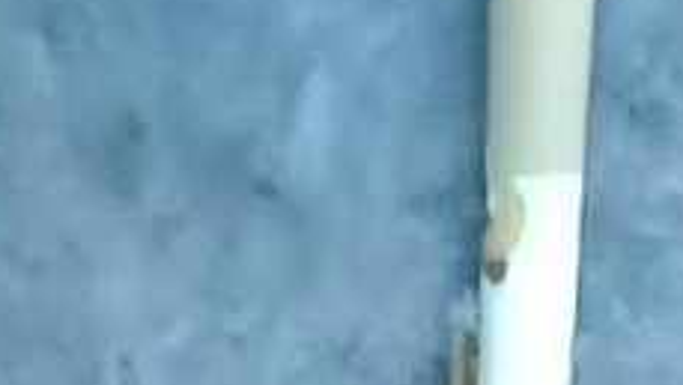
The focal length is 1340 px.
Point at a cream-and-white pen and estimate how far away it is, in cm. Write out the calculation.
Position in the image: (535, 165)
Edges: (483, 135), (585, 141)
Apparent size = √((585 - 483)² + (141 - 135)²) = 102 px
Actual size ≈ 1.1 cm
Distance from the camera = focal length · actual size / apparent size = 1340 · 1.1 / 102 = 14.5 cm
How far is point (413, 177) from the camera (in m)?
0.16
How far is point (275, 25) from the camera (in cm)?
15.0
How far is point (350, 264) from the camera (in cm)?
16.2
